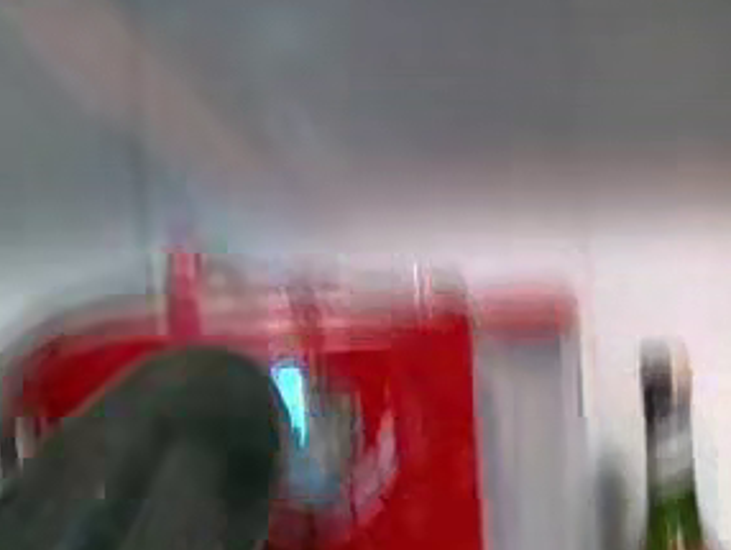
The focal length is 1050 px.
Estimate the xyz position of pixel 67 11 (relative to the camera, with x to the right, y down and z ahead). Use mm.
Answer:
(-177, -159, 658)

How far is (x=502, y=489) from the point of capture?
455 mm

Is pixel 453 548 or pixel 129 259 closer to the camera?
pixel 453 548

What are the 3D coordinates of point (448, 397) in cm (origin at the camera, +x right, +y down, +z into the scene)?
(3.6, 5.3, 44.7)

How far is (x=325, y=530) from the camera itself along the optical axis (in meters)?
0.434

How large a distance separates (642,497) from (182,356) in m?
0.666

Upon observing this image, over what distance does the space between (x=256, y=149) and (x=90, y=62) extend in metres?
0.110

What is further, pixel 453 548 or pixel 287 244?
pixel 287 244

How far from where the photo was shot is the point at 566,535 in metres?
0.472

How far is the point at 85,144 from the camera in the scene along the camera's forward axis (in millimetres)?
654

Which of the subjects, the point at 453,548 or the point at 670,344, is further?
the point at 670,344

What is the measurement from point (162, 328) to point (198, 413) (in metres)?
0.359

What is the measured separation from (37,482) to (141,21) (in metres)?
0.628

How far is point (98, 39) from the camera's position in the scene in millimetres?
660

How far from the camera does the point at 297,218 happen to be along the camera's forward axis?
2.229 feet

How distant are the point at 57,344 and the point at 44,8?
285 mm

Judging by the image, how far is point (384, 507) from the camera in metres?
0.438

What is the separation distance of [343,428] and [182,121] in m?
0.303

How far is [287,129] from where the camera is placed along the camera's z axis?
68.3cm

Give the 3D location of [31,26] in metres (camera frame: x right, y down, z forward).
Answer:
(-0.196, -0.147, 0.653)

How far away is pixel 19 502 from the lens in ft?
0.233
